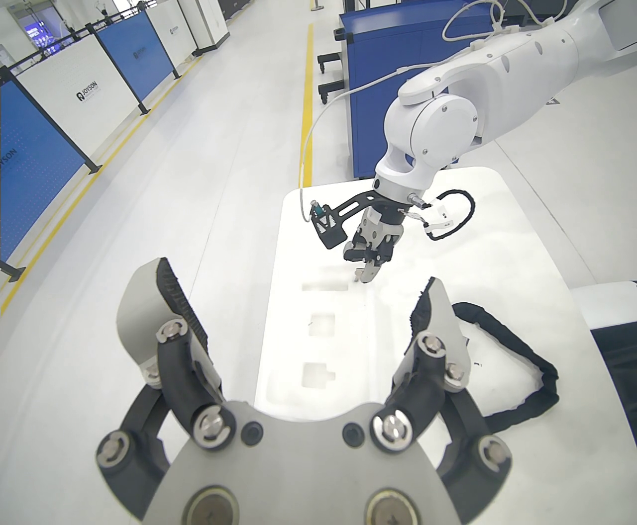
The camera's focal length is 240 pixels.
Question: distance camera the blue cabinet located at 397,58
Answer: roughly 0.99 m

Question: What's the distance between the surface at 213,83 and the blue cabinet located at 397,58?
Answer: roughly 3.44 m

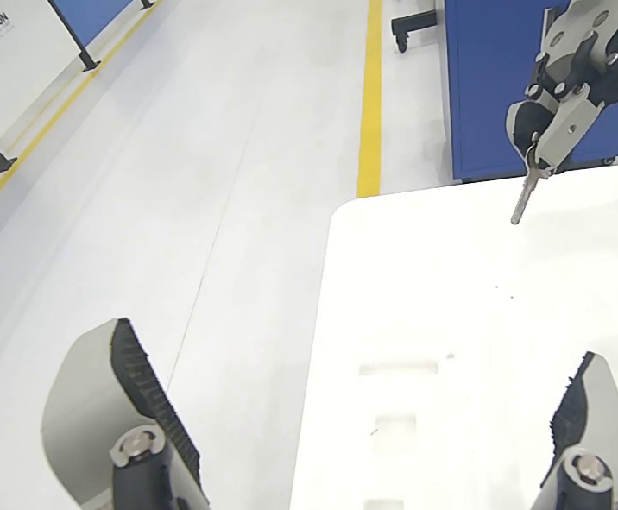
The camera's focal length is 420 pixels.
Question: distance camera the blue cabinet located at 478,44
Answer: roughly 1.21 m

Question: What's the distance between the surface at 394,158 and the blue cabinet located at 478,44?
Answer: roughly 0.66 m

